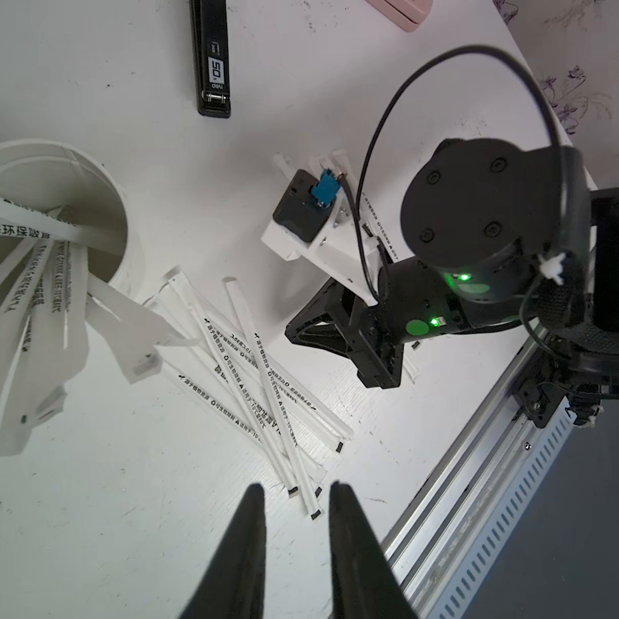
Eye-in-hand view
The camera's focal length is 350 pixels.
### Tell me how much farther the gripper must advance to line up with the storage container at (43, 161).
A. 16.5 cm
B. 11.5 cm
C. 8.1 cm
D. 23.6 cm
A.

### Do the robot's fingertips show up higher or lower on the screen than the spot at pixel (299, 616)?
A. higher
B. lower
A.

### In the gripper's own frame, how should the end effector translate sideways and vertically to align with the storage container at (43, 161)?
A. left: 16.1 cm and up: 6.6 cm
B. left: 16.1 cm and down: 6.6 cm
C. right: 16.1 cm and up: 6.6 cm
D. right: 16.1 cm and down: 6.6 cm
A.

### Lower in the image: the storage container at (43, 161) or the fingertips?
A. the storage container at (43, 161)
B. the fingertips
B.

